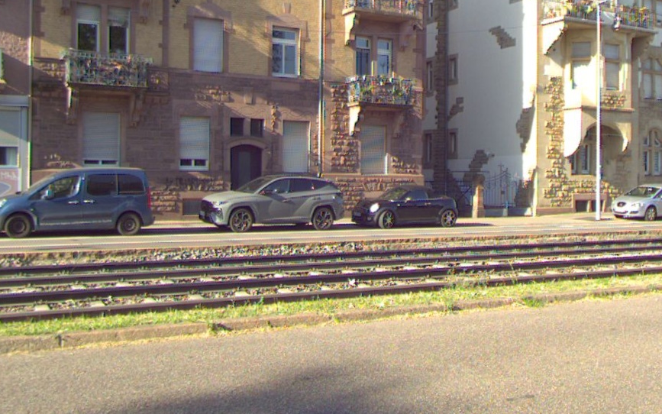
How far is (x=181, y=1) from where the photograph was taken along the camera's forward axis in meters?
26.1

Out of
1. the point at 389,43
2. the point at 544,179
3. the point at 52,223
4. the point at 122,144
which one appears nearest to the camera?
the point at 52,223

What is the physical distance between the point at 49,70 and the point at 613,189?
83.4 ft

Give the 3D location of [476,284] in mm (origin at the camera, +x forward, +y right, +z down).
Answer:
(9113, 1778, 901)

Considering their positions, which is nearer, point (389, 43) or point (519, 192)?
point (389, 43)

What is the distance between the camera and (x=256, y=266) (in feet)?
41.8

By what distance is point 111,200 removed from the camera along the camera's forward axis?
67.5 feet

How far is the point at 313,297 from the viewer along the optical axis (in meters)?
8.16

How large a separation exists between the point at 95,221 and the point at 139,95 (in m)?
6.41

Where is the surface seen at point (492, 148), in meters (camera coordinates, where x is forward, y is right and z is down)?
(35.46, 7.76, -2.70)

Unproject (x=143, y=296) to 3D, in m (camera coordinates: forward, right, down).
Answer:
(10.03, -2.43, 1.12)

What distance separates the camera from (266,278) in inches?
435

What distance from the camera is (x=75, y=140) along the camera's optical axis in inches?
971

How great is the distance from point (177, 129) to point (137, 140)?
4.85 feet

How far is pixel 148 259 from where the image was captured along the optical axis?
527 inches

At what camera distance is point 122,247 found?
46.5 feet

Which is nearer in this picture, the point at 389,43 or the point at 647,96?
the point at 389,43

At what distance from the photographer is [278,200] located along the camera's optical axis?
22.9 metres

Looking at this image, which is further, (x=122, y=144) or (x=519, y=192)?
(x=519, y=192)

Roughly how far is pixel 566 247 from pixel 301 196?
9.44 m

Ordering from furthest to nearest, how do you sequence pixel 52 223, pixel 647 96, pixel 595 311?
1. pixel 647 96
2. pixel 52 223
3. pixel 595 311

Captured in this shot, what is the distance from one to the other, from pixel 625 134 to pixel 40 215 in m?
27.2

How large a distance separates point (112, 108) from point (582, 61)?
20.7m
